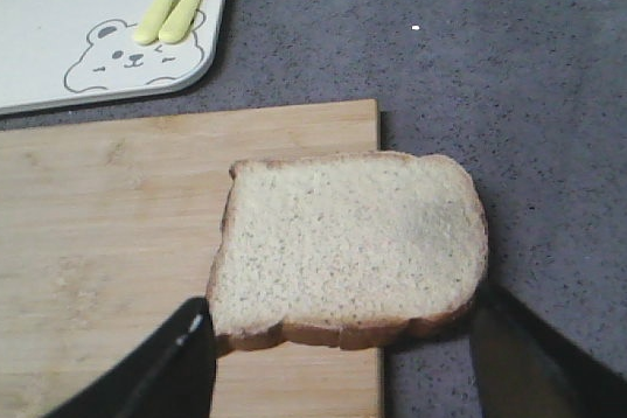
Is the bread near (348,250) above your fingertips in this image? yes
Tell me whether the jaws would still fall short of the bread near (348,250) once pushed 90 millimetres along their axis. yes
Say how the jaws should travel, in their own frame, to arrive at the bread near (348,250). right 2 millimetres, then down 66 millimetres, then forward 159 millimetres
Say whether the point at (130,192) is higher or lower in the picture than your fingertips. higher
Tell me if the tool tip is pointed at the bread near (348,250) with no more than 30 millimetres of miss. no
